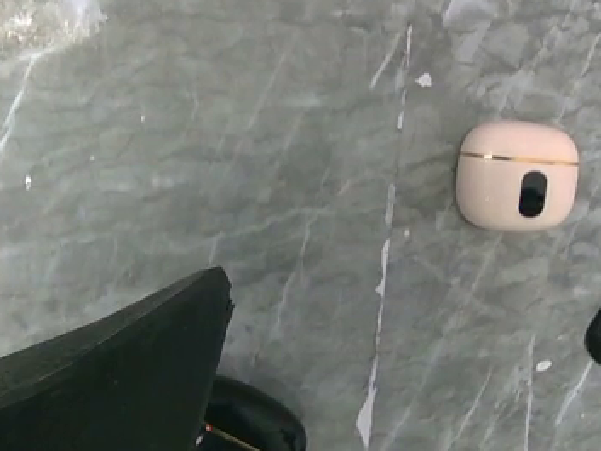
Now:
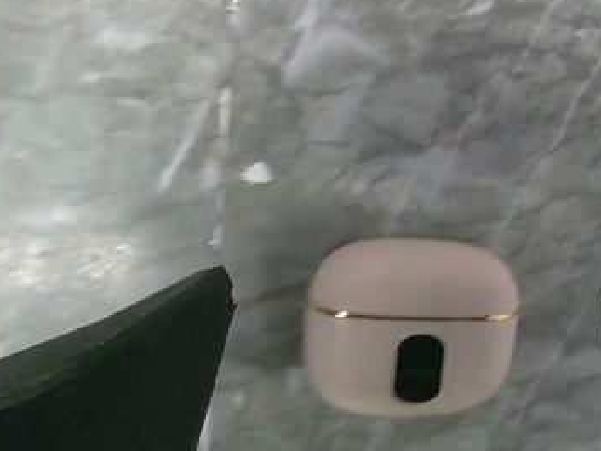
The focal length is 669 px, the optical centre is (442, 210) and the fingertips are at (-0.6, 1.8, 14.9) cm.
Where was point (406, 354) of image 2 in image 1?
[526, 184]
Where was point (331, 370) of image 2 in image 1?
[480, 196]
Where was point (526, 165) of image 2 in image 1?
[569, 84]
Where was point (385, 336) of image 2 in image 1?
[515, 170]
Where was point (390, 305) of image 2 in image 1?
[517, 151]
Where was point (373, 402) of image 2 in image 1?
[505, 218]
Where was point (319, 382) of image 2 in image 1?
[470, 206]
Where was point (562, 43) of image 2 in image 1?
[586, 11]
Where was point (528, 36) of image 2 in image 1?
[569, 5]
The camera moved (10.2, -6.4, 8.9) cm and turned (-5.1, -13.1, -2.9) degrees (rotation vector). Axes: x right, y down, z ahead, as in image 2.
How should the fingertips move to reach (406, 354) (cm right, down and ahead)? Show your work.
Same point in image 1: (526, 184)
Lens distortion: small
Corrected for the turn = (526, 184) rotated by (5.1, 13.1, 2.9) degrees = (693, 129)
Disparity in x = 693 − 406 = 287 px
Pixels from centre = 693 − 442 = 251 px
Depth = (focal length × move right − pixels from centre × move ahead) ÷ disparity = (669 × 10.2 − 251 × 8.9) ÷ 287 = (6823.8 − 2233.9) ÷ 287 = 4589.9 ÷ 287 = 16.0 cm
Right of the camera = (x − centre x) × depth ÷ focal length = (406 − 442) × 16.0 ÷ 669 = -0.9 cm
Down from the camera = (y − centre y) × depth ÷ focal length = (354 − 210) × 16.0 ÷ 669 = 3.4 cm
From the fingertips = (right, down, depth) − fingertips = (-0.9, 3.4, 16.0) − (-0.6, 1.8, 14.9) = (-0.3, 1.6, 1.1) cm
Would the fingertips close on that exact spot? no
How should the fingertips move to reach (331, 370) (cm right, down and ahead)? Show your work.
Same point in image 1: (480, 196)
Lens distortion: small
Corrected for the turn = (480, 196) rotated by (5.1, 13.1, 2.9) degrees = (641, 140)
Disparity in x = 641 − 331 = 310 px
Pixels from centre = 641 − 442 = 199 px
Depth = (focal length × move right − pixels from centre × move ahead) ÷ disparity = (669 × 10.2 − 199 × 8.9) ÷ 310 = (6823.8 − 1771.1) ÷ 310 = 5052.7 ÷ 310 = 16.3 cm
Right of the camera = (x − centre x) × depth ÷ focal length = (331 − 442) × 16.3 ÷ 669 = -2.7 cm
Down from the camera = (y − centre y) × depth ÷ focal length = (370 − 210) × 16.3 ÷ 669 = 3.9 cm
From the fingertips = (right, down, depth) − fingertips = (-2.7, 3.9, 16.3) − (-0.6, 1.8, 14.9) = (-2.1, 2.1, 1.4) cm
Would the fingertips close on that exact spot? no
